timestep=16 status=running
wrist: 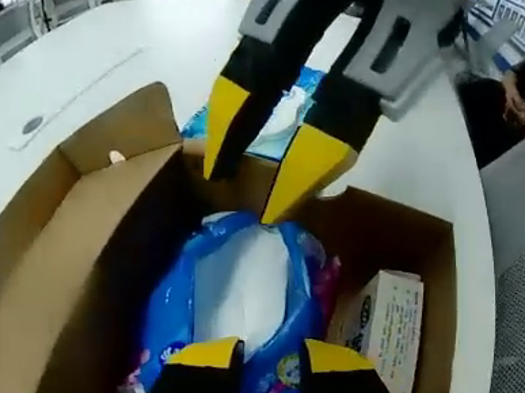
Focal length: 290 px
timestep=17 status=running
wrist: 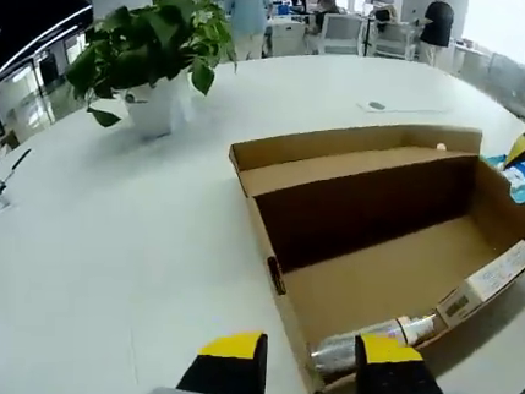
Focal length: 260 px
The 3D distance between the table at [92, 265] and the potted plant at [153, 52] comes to 13 inches.
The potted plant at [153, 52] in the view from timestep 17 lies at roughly 14 inches from the camera.
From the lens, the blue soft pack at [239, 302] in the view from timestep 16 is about 5 inches away.
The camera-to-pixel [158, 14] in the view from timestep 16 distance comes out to 24 inches.
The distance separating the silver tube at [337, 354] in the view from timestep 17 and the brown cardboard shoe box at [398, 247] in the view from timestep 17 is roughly 6 inches.
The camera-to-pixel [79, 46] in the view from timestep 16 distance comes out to 19 inches.
